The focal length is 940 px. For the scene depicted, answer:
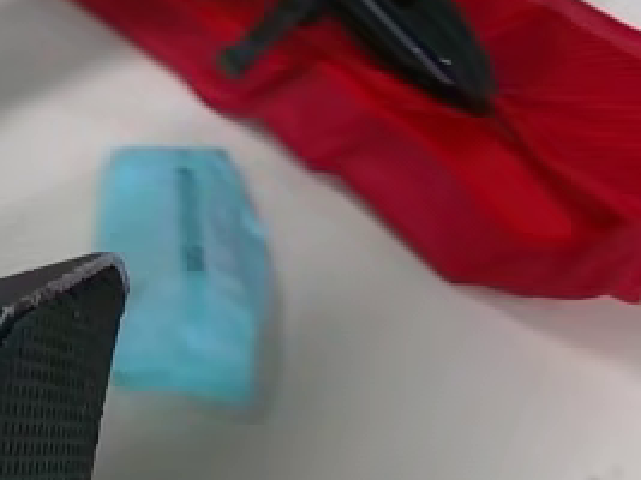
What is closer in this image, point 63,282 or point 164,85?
point 63,282

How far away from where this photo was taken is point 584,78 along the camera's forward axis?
0.374 m

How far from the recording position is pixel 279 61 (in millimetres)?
369

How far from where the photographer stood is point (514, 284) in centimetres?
30.4

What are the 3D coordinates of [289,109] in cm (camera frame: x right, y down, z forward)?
(-1.2, -4.9, 35.2)

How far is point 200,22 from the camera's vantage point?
38.7cm

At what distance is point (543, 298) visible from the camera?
302 millimetres

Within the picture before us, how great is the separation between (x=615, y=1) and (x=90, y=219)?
0.264 m

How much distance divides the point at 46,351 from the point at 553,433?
0.705 feet

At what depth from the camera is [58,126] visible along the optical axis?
0.349 metres

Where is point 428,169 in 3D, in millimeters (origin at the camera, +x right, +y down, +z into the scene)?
(38, -25, 332)

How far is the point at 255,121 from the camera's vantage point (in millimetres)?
353

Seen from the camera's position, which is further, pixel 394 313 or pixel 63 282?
pixel 394 313

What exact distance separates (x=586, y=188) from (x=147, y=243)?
0.153 m

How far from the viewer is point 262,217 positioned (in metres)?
0.322

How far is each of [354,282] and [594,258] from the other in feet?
0.265

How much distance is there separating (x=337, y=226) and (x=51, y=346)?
0.241 meters

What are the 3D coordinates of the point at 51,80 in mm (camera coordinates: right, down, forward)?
(-105, -62, 367)

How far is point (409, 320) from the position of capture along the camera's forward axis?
0.295 m
